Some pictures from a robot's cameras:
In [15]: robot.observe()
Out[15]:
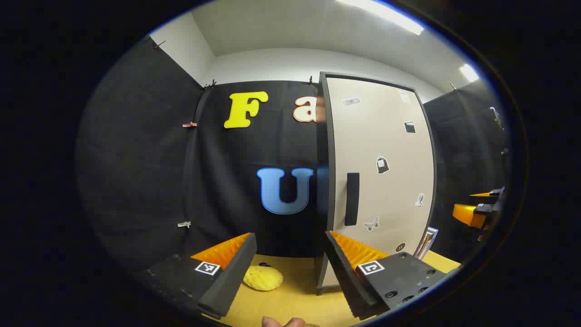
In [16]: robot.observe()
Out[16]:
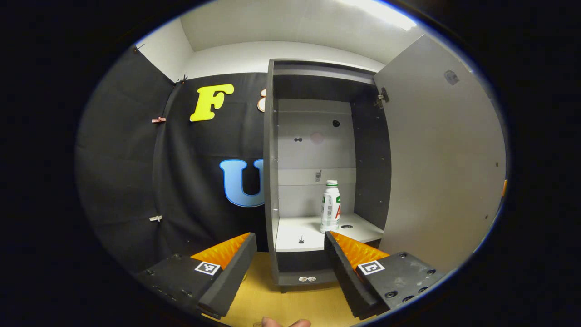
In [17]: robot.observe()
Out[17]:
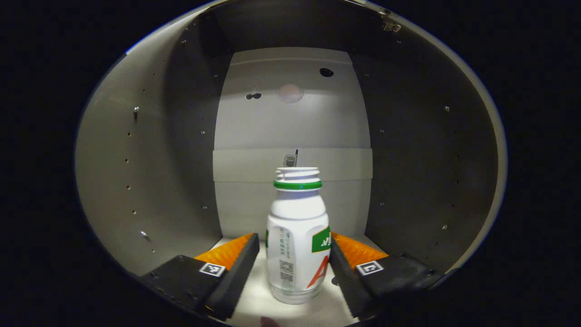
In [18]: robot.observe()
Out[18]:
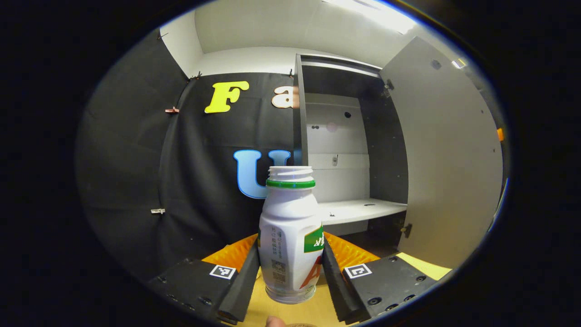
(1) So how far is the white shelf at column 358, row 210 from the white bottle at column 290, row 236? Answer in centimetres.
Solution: 42.4 centimetres.
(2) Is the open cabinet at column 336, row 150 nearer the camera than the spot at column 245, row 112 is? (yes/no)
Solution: Yes.
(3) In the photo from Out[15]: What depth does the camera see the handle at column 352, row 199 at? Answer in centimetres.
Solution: 32.5 centimetres.
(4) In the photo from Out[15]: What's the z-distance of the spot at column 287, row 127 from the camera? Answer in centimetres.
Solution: 89.0 centimetres.
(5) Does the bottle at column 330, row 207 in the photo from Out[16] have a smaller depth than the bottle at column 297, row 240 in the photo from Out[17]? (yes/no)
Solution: No.
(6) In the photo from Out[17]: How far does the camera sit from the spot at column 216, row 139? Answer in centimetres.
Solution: 30.3 centimetres.
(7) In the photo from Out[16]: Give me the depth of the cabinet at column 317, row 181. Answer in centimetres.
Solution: 63.6 centimetres.
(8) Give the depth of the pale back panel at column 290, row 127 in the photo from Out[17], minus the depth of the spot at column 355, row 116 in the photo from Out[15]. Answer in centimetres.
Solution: -6.0 centimetres.
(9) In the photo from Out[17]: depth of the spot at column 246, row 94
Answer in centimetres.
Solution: 30.5 centimetres.
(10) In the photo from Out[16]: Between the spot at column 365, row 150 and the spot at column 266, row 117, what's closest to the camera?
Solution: The spot at column 266, row 117.
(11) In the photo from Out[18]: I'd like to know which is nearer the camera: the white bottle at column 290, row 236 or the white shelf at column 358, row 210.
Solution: The white bottle.
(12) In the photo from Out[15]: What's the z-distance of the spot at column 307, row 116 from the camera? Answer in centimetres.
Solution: 90.4 centimetres.
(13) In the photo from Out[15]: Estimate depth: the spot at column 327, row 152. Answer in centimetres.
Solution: 38.3 centimetres.
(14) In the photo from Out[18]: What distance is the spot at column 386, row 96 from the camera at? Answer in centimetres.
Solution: 44.2 centimetres.
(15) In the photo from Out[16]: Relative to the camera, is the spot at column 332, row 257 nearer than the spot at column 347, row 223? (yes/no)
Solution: Yes.
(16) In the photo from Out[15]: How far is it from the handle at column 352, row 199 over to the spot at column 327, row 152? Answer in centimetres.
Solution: 15.4 centimetres.
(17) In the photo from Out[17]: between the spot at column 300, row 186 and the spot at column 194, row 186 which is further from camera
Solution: The spot at column 194, row 186.
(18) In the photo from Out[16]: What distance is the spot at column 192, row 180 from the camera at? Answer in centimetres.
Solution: 74.7 centimetres.
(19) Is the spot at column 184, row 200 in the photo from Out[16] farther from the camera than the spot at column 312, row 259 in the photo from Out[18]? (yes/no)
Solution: Yes.
